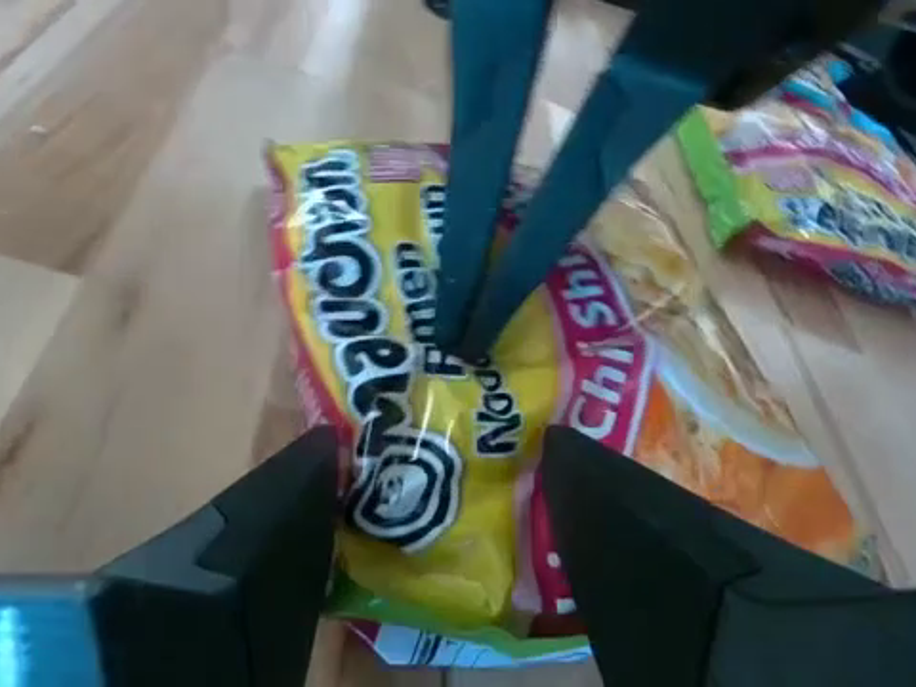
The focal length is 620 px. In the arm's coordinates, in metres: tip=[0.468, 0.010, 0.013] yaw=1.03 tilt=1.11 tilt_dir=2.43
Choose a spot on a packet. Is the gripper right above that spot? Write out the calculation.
Packet: at (409, 476)
Spot straight below the gripper: (450, 456)
Offset right in the picture ≈ -0.008 m
Offset up in the picture ≈ -0.007 m
Picture right, in the arm's axes = (cos(yaw), sin(yaw)) = (cos(1.03), sin(1.03)) = (0.515, 0.857)
Picture up, in the arm's axes = (-sin(yaw), cos(yaw)) = (-0.857, 0.515)
Move = offset right · picture right + offset up · picture up = -0.008 · (0.515, 0.857) + (-0.007) · (-0.857, 0.515) = (0.002, -0.010) m
Target = tip + move = (0.468, 0.010) + (0.002, -0.010) = (0.470, 0.000) m
Length of the move = √(0.002² + (-0.010)²) = 0.010 m
Lined up (within 0.02 m)? 0.010 < 0.02, so yes
